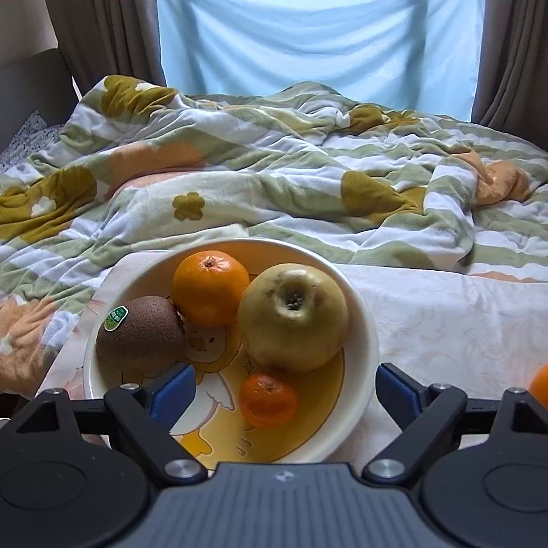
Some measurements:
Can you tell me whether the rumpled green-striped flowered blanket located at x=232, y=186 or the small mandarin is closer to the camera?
The small mandarin.
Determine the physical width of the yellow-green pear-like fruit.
About 68 mm.
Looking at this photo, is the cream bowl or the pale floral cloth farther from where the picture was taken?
The pale floral cloth.
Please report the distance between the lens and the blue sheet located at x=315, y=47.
About 1110 mm.
